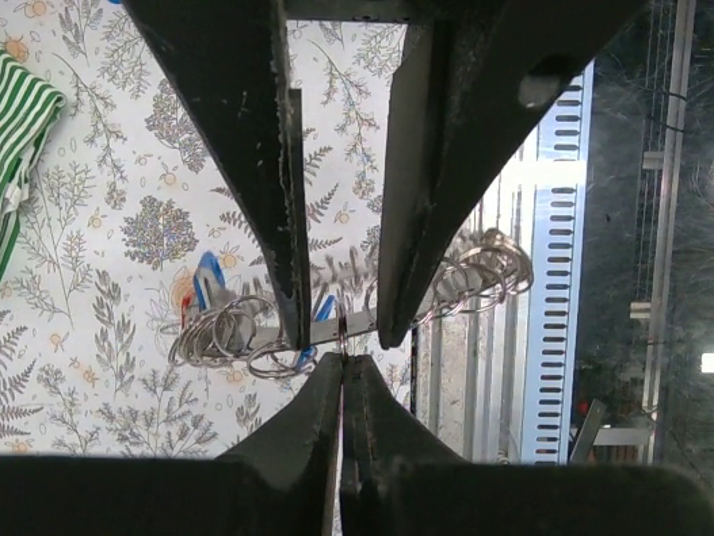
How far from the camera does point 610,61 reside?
1.346 ft

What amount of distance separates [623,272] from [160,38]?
1.419ft

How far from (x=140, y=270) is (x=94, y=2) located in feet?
0.692

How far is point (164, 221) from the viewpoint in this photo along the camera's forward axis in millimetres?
430

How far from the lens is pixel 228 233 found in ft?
1.409

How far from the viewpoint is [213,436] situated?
0.446m

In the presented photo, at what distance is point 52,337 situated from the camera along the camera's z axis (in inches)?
17.35

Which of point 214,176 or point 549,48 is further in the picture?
point 214,176

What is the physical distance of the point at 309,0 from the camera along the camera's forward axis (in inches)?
3.10

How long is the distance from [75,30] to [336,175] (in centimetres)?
23.4

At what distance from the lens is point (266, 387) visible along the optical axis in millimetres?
441

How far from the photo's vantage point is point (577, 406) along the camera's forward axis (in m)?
0.436

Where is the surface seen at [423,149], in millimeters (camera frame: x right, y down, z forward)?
(11, -20, 92)

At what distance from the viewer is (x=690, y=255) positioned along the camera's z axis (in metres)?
0.422

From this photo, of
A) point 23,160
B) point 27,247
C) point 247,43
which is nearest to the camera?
point 247,43

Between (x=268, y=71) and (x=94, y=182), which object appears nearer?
(x=268, y=71)

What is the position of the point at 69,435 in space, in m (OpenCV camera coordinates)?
(-0.252, 0.147, 0.448)

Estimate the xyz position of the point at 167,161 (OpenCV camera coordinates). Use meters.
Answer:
(-0.152, -0.085, 0.425)

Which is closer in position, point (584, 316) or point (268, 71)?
point (268, 71)

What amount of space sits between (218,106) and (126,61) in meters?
0.404

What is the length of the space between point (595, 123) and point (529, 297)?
14.4 centimetres

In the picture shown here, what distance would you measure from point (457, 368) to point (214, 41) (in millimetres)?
398

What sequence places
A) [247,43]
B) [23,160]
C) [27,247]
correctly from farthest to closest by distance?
[27,247], [23,160], [247,43]
